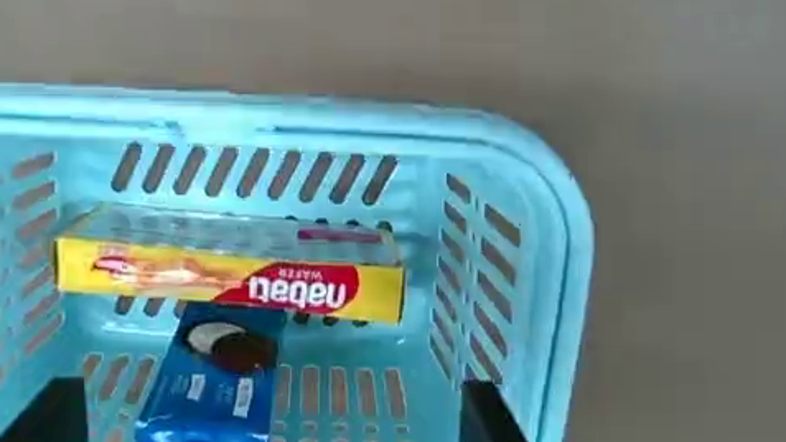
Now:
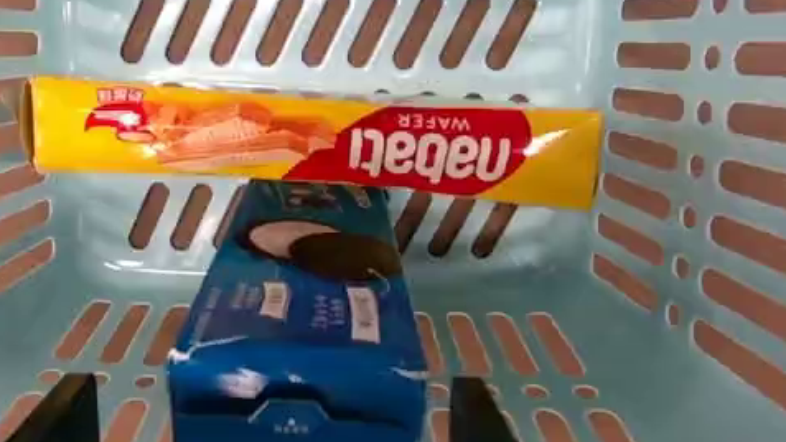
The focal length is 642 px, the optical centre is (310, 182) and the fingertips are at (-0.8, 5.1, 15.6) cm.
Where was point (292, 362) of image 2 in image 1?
[199, 428]
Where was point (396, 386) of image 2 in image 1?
out of view
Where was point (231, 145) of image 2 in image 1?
[178, 284]
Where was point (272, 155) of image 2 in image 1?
[203, 289]
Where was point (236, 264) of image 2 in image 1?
[178, 357]
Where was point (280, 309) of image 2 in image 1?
[198, 393]
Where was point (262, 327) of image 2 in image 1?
[186, 407]
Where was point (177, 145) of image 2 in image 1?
[145, 283]
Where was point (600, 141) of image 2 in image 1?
[403, 282]
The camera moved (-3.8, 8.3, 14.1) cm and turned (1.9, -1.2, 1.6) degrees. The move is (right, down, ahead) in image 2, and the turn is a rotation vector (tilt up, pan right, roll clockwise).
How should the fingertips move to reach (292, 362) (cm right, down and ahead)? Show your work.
Same point in image 1: (199, 428)
Lens distortion: small
Without the rotation = (199, 428) rotated by (-1.9, 1.2, -1.6) degrees = (219, 455)
Shift in y = 455 - 362 = 93 px
Pixels from centre = 455 - 182 = 273 px
Depth = (focal length * move down - pixels from centre * move ahead) / shift = (642 * 8.3 - 273 * 14.1) / 93 = (5328.6 - 3849.3) / 93 = 1479.3 / 93 = 15.9 cm
Right of the camera = (x - centre x) * depth / focal length = (292 - 310) * 15.9 / 642 = -0.4 cm
Down from the camera = (y - centre y) * depth / focal length = (362 - 182) * 15.9 / 642 = 4.5 cm
From the fingertips = (right, down, depth) - fingertips = (-0.4, 4.5, 15.9) - (-0.8, 5.1, 15.6) = (0.4, -0.6, 0.3) cm
Between the fingers? yes
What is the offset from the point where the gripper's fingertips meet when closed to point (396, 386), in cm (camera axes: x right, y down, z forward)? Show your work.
Same point in image 1: out of view, so can't triangulate
Depth: about 14.8 cm
Right of the camera = (x - centre x) * depth / focal length = (396 - 310) * 14.8 / 642 = 2.0 cm
Down from the camera = (y - centre y) * depth / focal length = (386 - 182) * 14.8 / 642 = 4.7 cm
From the fingertips = (right, down, depth) - fingertips = (2.0, 4.7, 14.8) - (-0.8, 5.1, 15.6) = (2.8, -0.4, -0.8) cm
Between the fingers? maybe
